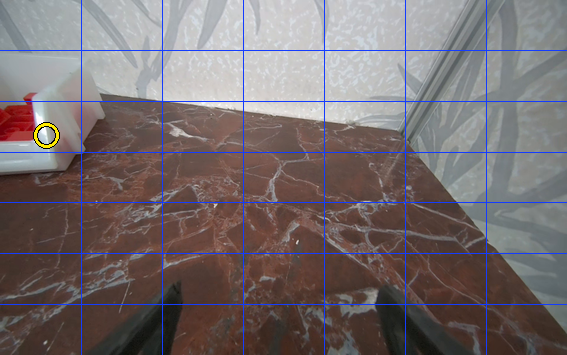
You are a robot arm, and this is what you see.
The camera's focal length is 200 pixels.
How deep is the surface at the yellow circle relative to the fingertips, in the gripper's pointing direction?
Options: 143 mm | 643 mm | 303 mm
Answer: 143 mm
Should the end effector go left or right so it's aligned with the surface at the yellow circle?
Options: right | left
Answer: left
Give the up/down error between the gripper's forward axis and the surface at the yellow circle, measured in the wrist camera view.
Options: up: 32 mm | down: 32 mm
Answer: up: 32 mm
